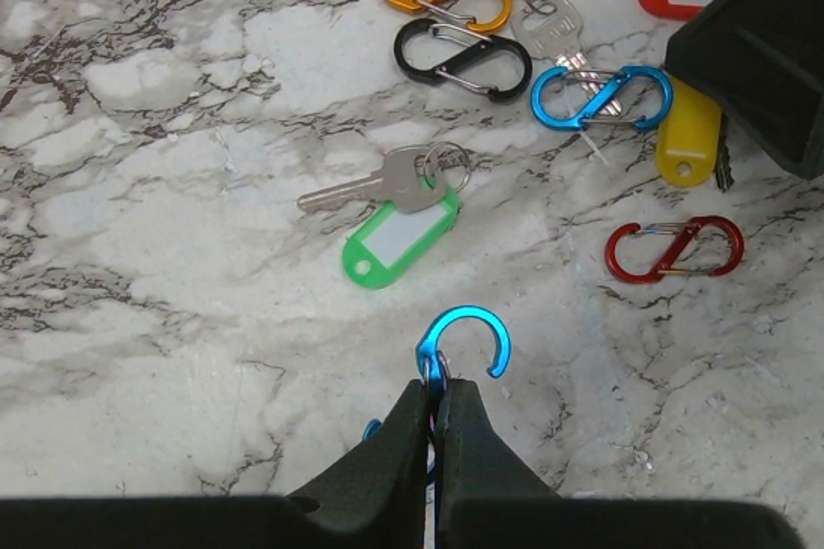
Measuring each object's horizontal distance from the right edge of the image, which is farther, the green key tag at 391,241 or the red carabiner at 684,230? the green key tag
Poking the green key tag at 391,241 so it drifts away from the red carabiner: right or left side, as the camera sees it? right
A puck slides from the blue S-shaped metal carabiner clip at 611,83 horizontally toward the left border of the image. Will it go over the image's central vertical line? yes
